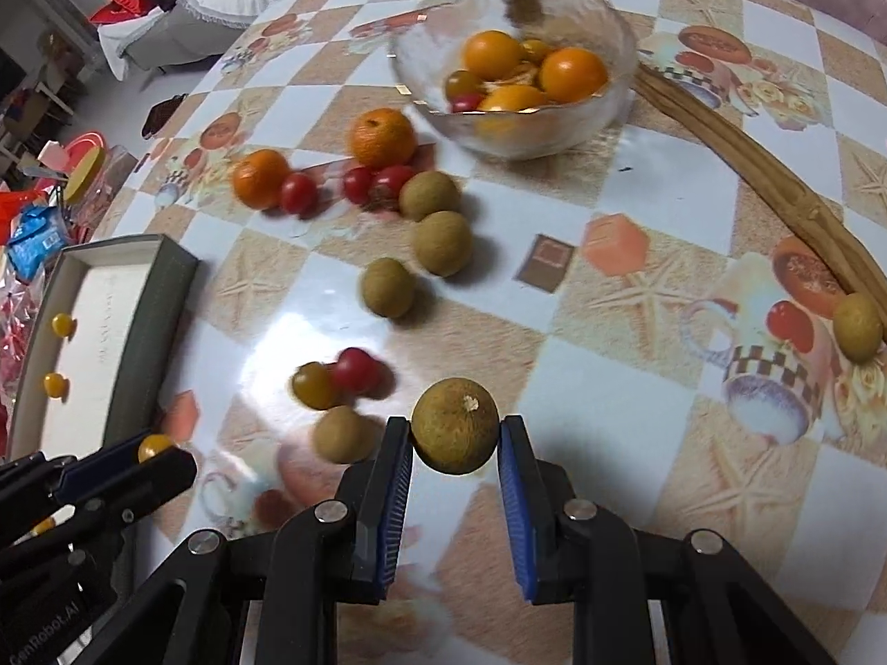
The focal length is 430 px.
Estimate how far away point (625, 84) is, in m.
0.153
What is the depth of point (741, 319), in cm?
14.9
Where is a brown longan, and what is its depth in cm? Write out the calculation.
Pixel: (454, 434)
Endpoints: (455, 377), (455, 475)
Span in the image = 475 - 377 = 98 px
Physical span ~ 2.7 cm
Distance from the camera = focal length * physical span / span in the image = 430 * 2.7 / 98 = 11.8 cm
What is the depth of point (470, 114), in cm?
15.9
